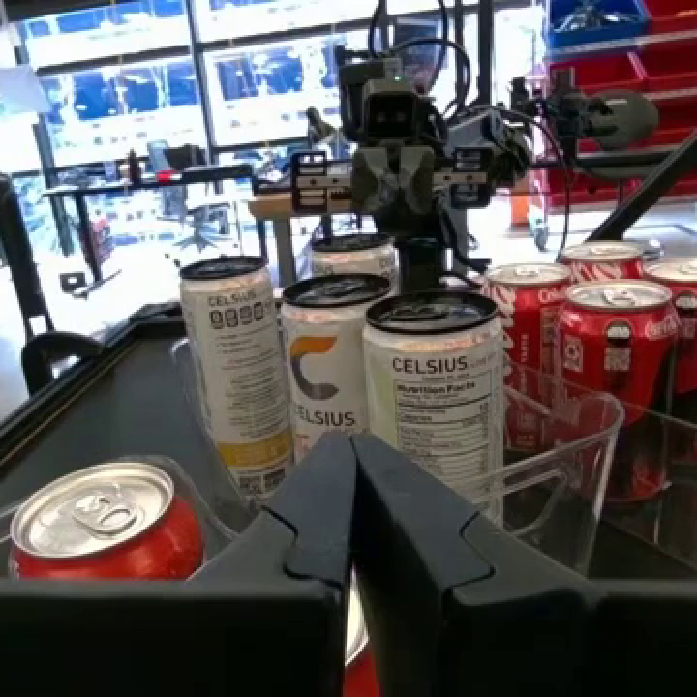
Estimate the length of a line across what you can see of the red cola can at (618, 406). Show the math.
Actual size ≈ 13.3 cm
Edges: (618, 281), (618, 502)
Apparent size = 502 - 281 = 221 px
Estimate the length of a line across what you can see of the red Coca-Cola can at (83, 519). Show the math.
Actual size ≈ 6.8 cm
Edges: (14, 519), (196, 519)
Apparent size = 196 - 14 = 182 px
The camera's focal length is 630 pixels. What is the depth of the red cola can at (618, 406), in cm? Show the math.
Depth = focal length * actual size / apparent size = 630 * 13.3 / 221 = 37.9 cm
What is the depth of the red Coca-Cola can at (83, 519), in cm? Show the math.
Depth = focal length * actual size / apparent size = 630 * 6.8 / 182 = 23.5 cm
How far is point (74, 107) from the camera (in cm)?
419.6
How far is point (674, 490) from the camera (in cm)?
36.6
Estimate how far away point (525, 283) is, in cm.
40.1
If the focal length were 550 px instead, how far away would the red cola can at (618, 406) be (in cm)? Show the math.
Depth = focal length * actual size / apparent size = 550 * 13.3 / 221 = 33.1 cm
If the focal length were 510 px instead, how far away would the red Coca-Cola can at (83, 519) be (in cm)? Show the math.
Depth = focal length * actual size / apparent size = 510 * 6.8 / 182 = 19.1 cm
